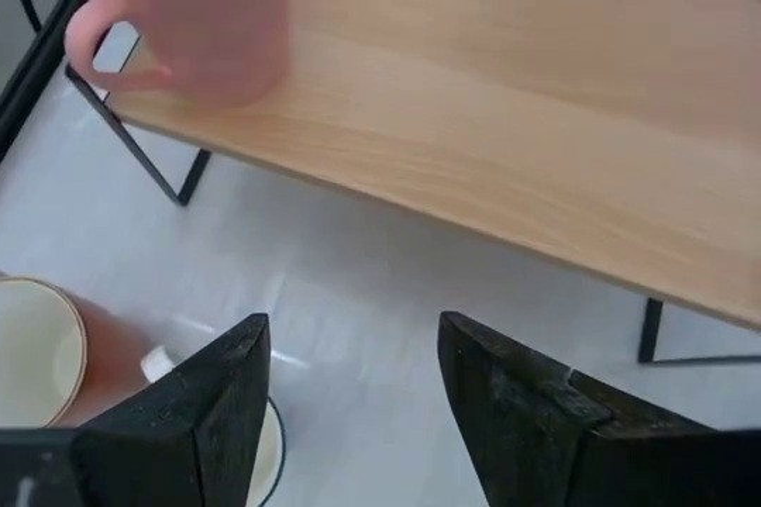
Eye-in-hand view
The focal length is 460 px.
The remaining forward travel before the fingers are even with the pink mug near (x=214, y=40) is 11.3 cm.
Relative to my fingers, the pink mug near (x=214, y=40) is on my left.
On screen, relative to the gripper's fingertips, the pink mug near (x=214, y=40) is higher.
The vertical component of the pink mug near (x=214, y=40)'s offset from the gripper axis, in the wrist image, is 7.6 cm up.
